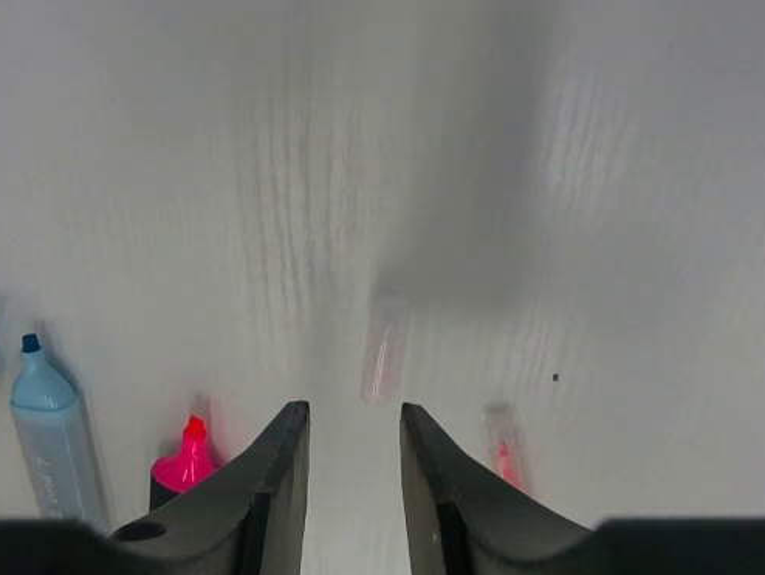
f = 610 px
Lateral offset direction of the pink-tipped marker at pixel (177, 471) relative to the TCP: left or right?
Left.
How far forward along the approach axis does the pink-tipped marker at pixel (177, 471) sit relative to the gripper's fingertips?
Approximately 16 millimetres.
